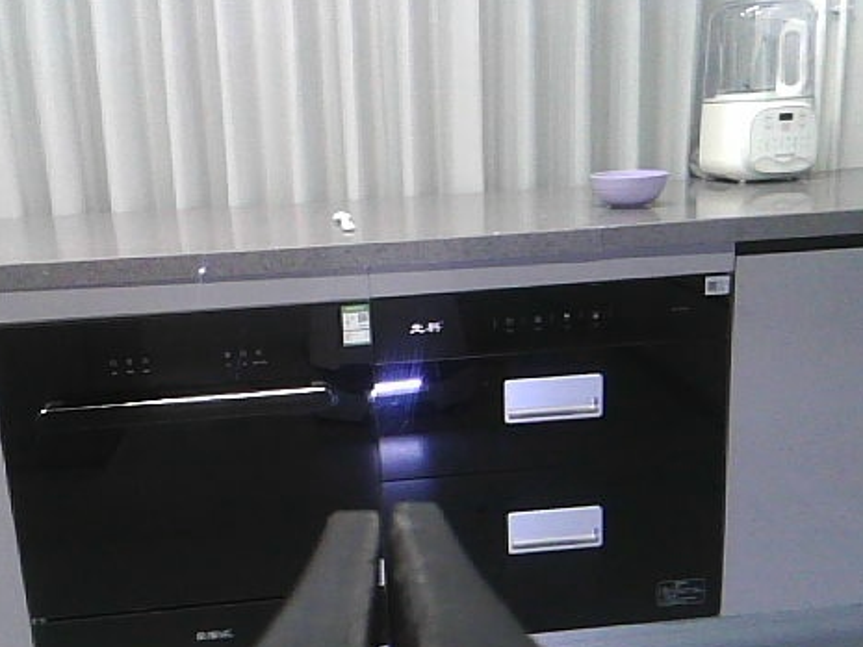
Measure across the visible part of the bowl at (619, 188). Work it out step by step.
Actual span ≈ 11.7 cm
Edges: (592, 188), (663, 188)
Span in the image = 663 − 592 = 71 px
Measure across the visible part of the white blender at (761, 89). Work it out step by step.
Actual span ≈ 21.7 cm
Edges: (704, 89), (813, 89)
Span in the image = 813 − 704 = 109 px
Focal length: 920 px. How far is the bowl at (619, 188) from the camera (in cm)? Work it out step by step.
Depth = focal length × actual span ÷ span in the image = 920 × 11.7 ÷ 71 = 151.6 cm
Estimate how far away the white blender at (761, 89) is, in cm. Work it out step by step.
Depth = focal length × actual span ÷ span in the image = 920 × 21.7 ÷ 109 = 183.2 cm
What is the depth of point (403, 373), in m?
1.462
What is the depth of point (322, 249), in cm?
139.4
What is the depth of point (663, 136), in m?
2.065
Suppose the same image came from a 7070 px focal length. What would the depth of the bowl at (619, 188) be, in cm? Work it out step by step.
Depth = focal length × actual span ÷ span in the image = 7070 × 11.7 ÷ 71 = 1165.1 cm
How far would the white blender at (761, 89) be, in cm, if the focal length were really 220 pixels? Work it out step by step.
Depth = focal length × actual span ÷ span in the image = 220 × 21.7 ÷ 109 = 43.8 cm
